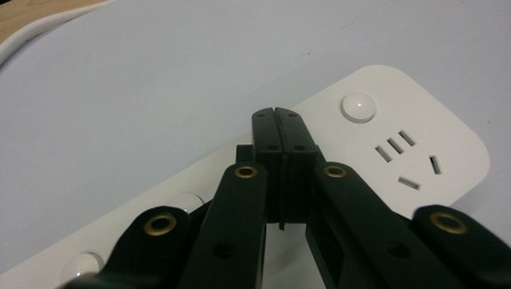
camera-to-white power strip at pixel (383, 129) distance:
11 cm
the round button at pixel (357, 105) camera depth:
12 cm
